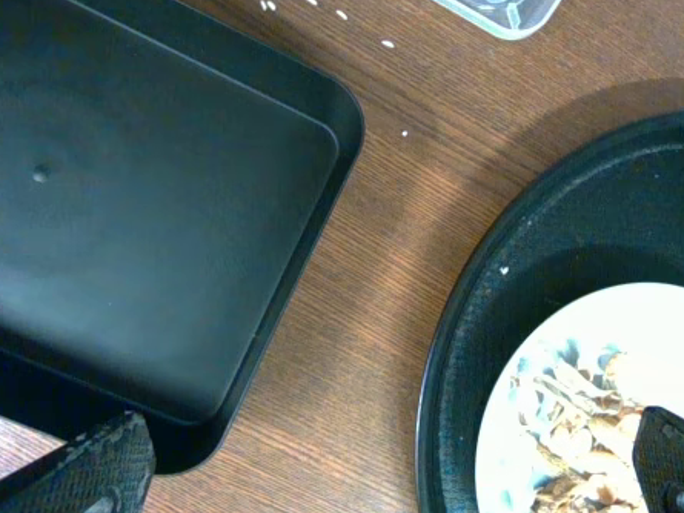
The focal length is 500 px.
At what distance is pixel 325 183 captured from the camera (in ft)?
0.860

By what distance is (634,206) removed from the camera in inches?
10.55

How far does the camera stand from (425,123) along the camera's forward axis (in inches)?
10.55

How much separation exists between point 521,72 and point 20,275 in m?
0.278

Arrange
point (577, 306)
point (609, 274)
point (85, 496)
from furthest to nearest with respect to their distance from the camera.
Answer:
point (609, 274)
point (577, 306)
point (85, 496)

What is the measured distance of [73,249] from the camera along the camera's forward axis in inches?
10.09

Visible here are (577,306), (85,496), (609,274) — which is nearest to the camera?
(85,496)

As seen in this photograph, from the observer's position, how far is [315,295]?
26.2 centimetres

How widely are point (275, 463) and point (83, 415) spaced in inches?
3.60

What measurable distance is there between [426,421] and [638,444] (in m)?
0.164

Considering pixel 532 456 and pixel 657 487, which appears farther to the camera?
pixel 532 456

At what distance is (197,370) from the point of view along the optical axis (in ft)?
0.840

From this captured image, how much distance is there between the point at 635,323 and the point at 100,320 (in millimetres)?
278

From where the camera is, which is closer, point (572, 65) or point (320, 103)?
point (320, 103)

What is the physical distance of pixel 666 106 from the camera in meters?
0.274

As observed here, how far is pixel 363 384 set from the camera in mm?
261

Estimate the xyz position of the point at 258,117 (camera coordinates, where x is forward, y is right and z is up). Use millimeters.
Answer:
(262, -42, 71)

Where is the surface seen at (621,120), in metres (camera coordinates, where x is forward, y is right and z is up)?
(0.273, 0.162, 0.079)

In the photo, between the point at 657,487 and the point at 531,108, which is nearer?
the point at 657,487

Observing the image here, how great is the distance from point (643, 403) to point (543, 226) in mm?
110

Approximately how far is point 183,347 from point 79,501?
18.2 cm

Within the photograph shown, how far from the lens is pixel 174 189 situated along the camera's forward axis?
10.21 inches

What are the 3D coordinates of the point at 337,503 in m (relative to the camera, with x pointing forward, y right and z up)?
(0.258, -0.002, -0.128)
